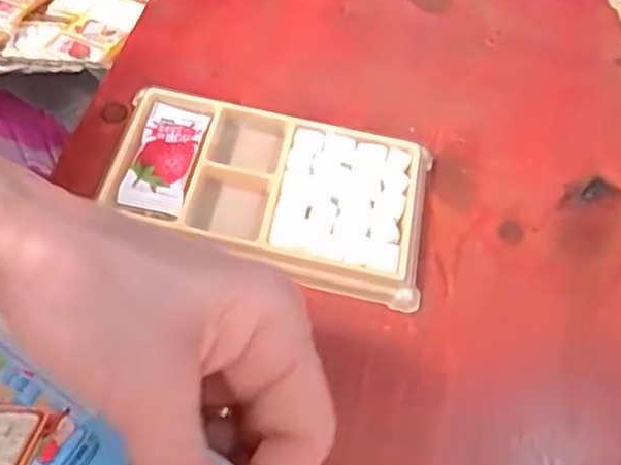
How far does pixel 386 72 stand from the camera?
33.9 centimetres

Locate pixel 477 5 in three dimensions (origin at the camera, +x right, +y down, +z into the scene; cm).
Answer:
(9.3, -12.7, 37.2)

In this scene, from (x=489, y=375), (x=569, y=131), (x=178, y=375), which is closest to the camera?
(x=178, y=375)

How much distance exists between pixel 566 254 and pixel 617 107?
9.7cm

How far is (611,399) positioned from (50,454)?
0.193m

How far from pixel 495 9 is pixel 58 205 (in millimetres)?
279

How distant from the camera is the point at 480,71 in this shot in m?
0.344

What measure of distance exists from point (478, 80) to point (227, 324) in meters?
0.214

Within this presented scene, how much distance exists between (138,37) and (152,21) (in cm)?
1.3

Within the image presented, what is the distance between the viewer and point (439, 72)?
34.2 cm

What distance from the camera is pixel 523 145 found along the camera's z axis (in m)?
0.320

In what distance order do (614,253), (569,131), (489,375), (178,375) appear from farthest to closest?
(569,131), (614,253), (489,375), (178,375)

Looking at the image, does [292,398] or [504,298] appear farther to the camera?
[504,298]

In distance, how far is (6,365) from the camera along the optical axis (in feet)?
0.732

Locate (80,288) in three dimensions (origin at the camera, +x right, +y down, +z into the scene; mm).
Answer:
(-59, 14, 173)

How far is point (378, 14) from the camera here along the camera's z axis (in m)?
0.358

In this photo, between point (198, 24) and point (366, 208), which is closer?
point (366, 208)

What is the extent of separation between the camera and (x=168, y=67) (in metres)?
0.325

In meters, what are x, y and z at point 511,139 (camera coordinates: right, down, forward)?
(0.093, -0.044, 0.320)

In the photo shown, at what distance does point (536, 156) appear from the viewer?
319 mm

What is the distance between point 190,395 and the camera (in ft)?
0.605

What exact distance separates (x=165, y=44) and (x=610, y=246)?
0.228 meters
